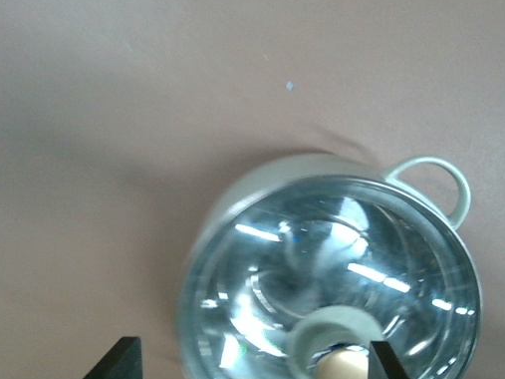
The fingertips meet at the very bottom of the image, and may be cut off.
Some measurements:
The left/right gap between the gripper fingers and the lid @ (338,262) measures 2.8 in right.
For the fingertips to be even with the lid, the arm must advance 9.5 in.
